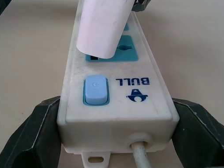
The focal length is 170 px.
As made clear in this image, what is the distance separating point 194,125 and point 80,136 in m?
0.049

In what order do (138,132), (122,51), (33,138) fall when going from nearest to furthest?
(33,138) < (138,132) < (122,51)

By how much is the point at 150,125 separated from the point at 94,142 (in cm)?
2.8

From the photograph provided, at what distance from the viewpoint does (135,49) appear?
116mm

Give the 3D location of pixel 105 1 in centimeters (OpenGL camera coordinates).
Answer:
(-0.3, 3.7, -7.8)

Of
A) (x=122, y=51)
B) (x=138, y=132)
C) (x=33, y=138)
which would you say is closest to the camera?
(x=33, y=138)

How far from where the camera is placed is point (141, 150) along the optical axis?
81 mm

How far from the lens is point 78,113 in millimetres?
77

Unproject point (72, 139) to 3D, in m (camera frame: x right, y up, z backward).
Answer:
(-0.019, -0.026, -0.081)

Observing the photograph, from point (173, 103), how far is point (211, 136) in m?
0.023

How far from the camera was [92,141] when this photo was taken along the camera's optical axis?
0.274 ft

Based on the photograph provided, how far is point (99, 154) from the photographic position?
94 mm

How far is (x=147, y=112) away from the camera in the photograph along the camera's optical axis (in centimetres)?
8.0

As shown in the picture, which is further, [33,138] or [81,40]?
[81,40]

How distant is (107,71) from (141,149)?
0.045 meters

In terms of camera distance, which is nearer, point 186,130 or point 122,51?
point 186,130

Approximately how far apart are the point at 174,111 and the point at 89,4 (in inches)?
2.48

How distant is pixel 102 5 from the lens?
0.258ft

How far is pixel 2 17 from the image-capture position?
0.225 m

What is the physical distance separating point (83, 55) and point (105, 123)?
5.1cm

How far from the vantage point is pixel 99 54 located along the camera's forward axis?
0.322 feet

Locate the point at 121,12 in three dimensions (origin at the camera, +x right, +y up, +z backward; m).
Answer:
(0.004, 0.034, -0.082)
